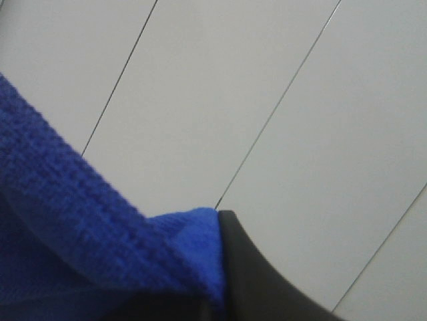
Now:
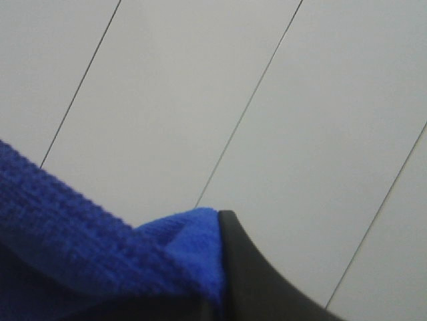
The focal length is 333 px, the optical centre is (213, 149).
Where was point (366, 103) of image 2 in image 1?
[414, 88]
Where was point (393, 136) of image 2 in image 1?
out of view
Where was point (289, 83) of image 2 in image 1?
[335, 64]
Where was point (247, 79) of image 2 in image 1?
[291, 59]
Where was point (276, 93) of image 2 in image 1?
[320, 74]
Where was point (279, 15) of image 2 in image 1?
out of view
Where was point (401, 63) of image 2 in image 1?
out of view
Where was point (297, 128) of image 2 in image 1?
[338, 110]
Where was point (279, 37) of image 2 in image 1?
[328, 16]
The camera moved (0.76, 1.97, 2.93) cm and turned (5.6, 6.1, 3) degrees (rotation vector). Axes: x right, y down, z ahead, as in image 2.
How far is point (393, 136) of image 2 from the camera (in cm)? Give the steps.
In image 1: out of view, so can't triangulate
Depth ≈ 65.0 cm
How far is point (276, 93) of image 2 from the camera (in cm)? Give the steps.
In image 1: (320, 74)
Lens distortion: small
With the camera's turn undone = (320, 74) rotated by (-5.6, -6.1, -3) degrees = (278, 105)
Parallax in y = 105 - 93 = 12 px
Pixels from centre = 105 - 149 = -44 px
Depth = (focal length × move down - pixels from centre × move ahead) / parallax = (333 × 1.97 - (-44) × 2.93) / 12 = (656.01 - (-128.92)) / 12 = 784.93 / 12 = 65.4 cm
